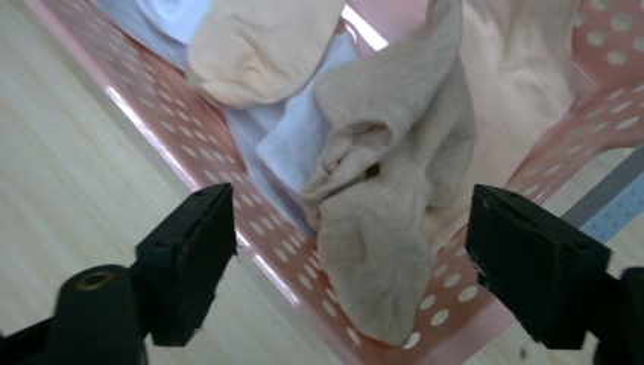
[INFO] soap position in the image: No soap visible
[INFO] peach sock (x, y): (258, 46)
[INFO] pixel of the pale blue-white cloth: (293, 140)
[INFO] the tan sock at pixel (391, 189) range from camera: 0.145 m
